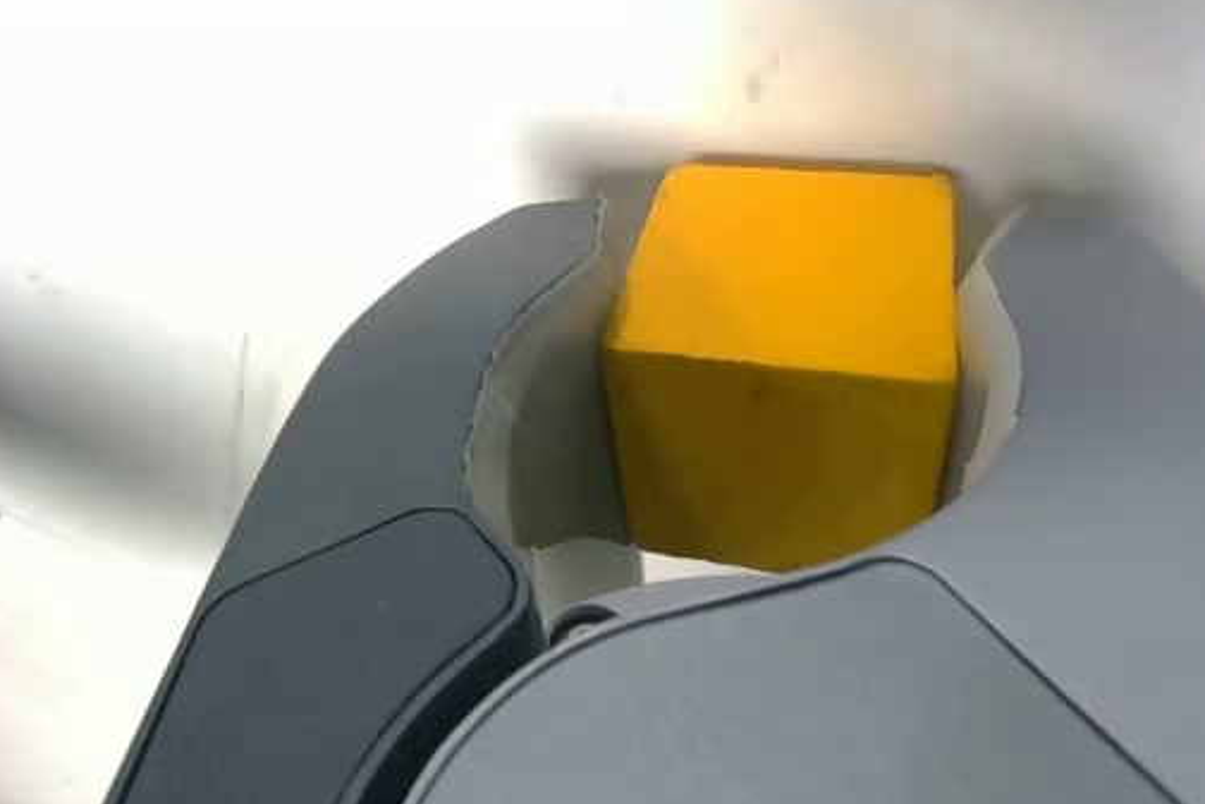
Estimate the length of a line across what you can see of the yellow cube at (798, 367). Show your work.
True size ≈ 3.9 cm
Edges: (603, 360), (957, 374)
Apparent size = √((957 − 603)² + (374 − 360)²) = 354 px
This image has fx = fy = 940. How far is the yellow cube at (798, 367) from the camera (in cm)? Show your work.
Distance = focal length × true size / apparent size = 940 × 3.9 / 354 = 10.4 cm
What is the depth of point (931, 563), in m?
0.06
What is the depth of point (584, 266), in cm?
10.4
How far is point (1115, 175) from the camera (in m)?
0.13
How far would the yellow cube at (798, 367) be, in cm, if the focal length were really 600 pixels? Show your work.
Distance = focal length × true size / apparent size = 600 × 3.9 / 354 = 6.6 cm
